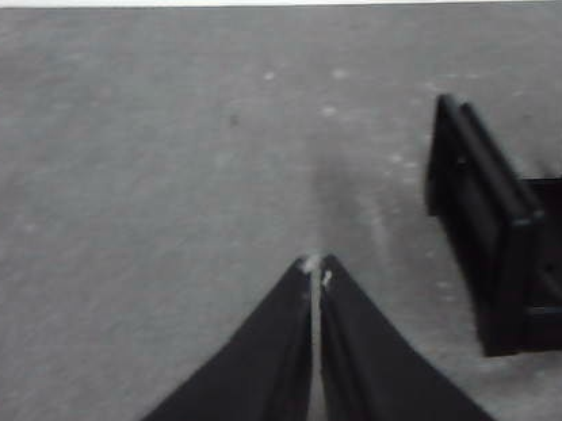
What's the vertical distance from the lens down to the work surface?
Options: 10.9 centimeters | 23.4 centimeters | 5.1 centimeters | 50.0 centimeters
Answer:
23.4 centimeters
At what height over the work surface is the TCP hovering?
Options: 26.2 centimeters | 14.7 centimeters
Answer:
14.7 centimeters
